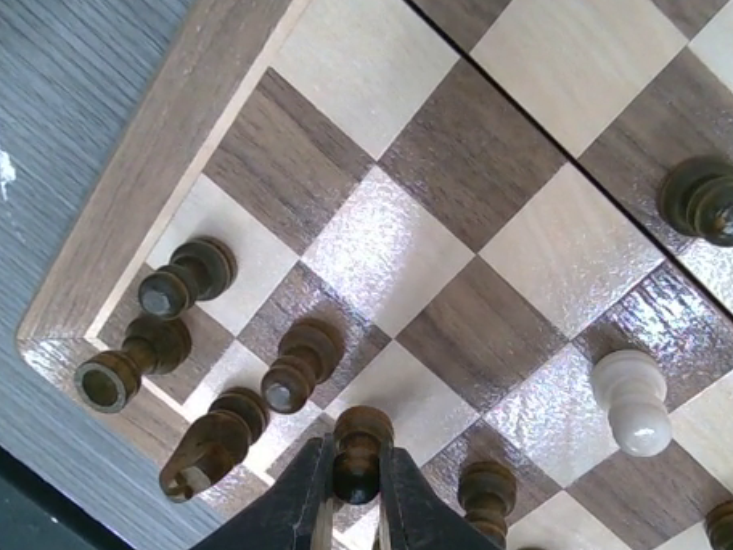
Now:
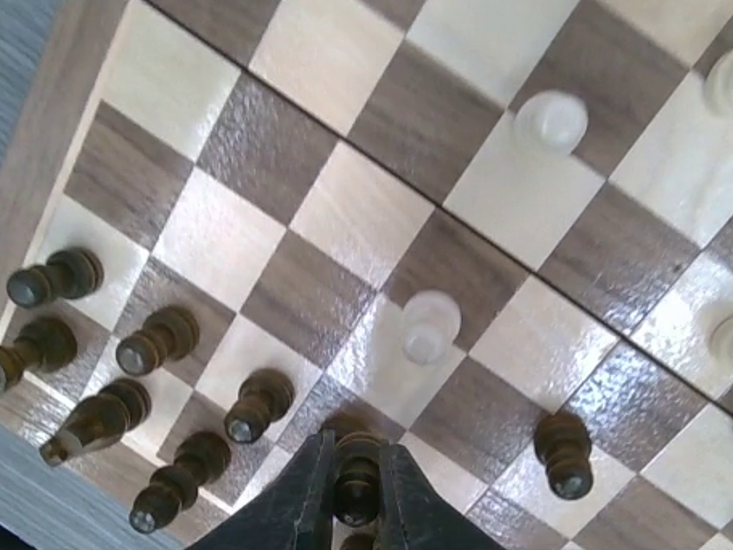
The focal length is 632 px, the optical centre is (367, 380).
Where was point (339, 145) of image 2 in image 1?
[566, 167]
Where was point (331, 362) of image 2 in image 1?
[493, 408]
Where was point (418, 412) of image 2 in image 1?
[581, 472]
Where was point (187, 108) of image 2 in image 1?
[379, 92]
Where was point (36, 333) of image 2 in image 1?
[150, 333]
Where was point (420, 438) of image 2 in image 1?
[570, 494]
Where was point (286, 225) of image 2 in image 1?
[476, 251]
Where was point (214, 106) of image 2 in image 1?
[415, 96]
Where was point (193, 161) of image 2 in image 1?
[374, 158]
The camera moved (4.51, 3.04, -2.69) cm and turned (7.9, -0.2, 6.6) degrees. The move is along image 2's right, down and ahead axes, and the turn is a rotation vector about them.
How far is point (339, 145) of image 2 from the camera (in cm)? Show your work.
Match in image 1: (566, 167)
Lens distortion: small
Corrected for the turn = (566, 167) rotated by (-7.9, 0.2, -6.6) degrees = (541, 239)
Parallax in x = 541 - 339 = 202 px
Pixels from centre = 541 - 367 = 174 px
Depth = (focal length × move right - pixels from centre × move ahead) / parallax = (632 × 4.51 - 174 × (-2.69)) / 202 = (2850.32 - (-468.06)) / 202 = 3318.38 / 202 = 16.4 cm
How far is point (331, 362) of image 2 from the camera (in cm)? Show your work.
Match in image 1: (493, 408)
Lens distortion: small
Corrected for the turn = (493, 408) rotated by (-7.9, 0.2, -6.6) degrees = (505, 481)
Parallax in x = 505 - 331 = 174 px
Pixels from centre = 505 - 367 = 138 px
Depth = (focal length × move right - pixels from centre × move ahead) / parallax = (632 × 4.51 - 138 × (-2.69)) / 174 = (2850.32 - (-371.22)) / 174 = 3221.54 / 174 = 18.5 cm
